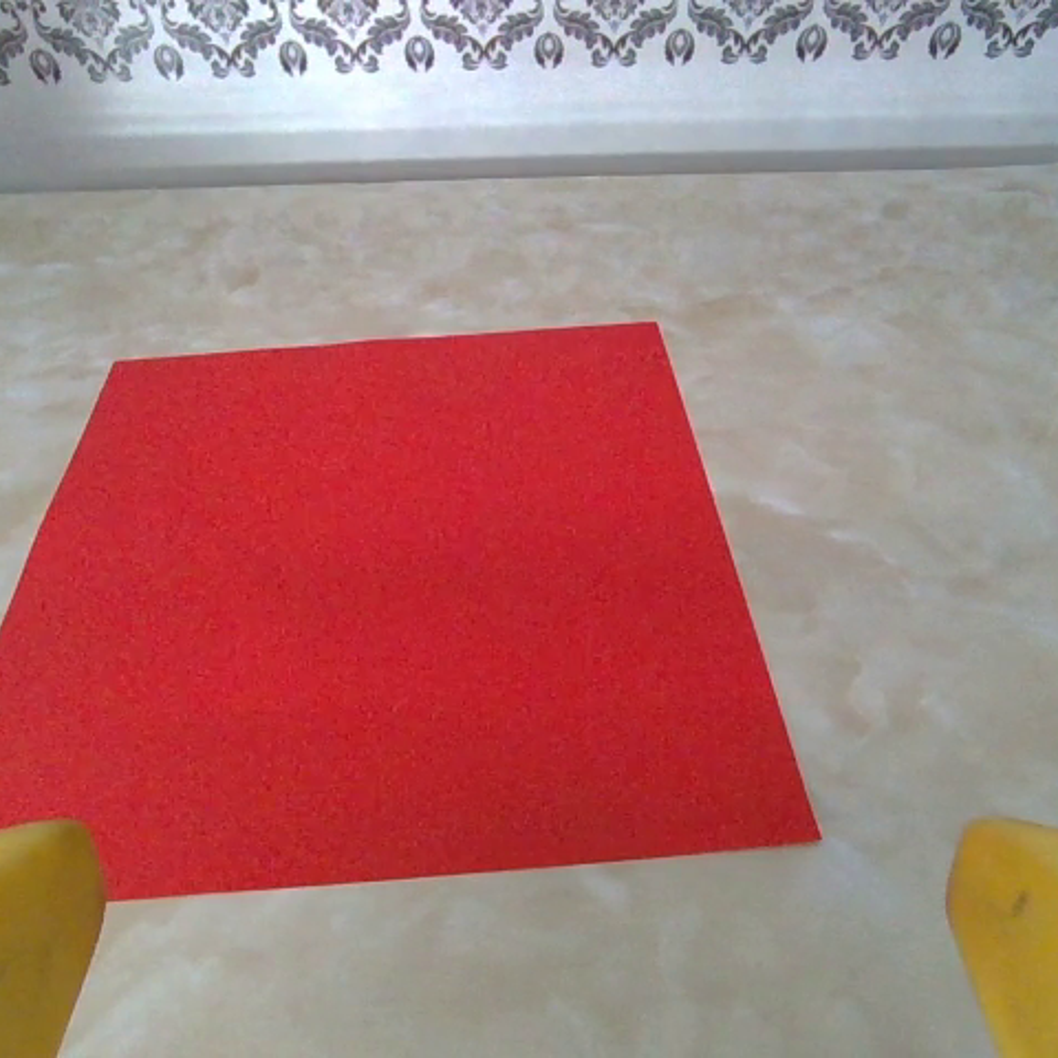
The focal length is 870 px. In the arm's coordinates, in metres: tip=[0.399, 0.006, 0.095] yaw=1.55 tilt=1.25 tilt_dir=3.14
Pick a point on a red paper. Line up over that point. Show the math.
Red paper: at (369, 611)
Going straight down, the gripper lands: below the picture
Gap right in the picture ~ -0.045 m
Gap up in the picture ~ 0.106 m
Picture right, in the arm's axes = (cos(yaw), sin(yaw)) = (cos(1.55), sin(1.55)) = (0.021, 1.000)
Picture up, in the arm's axes = (-sin(yaw), cos(yaw)) = (-1.000, 0.021)
Move = gap right * picture right + gap up * picture up = -0.045 * (0.021, 1.000) + 0.106 * (-1.000, 0.021) = (-0.107, -0.043) m
Target = tip + move = (0.399, 0.006) + (-0.107, -0.043) = (0.292, -0.037) m
Length of the move = sqrt((-0.107)**2 + (-0.043)**2) = 0.115 m
Already lined up (within 0.02 m)? 0.115 >= 0.02, so no
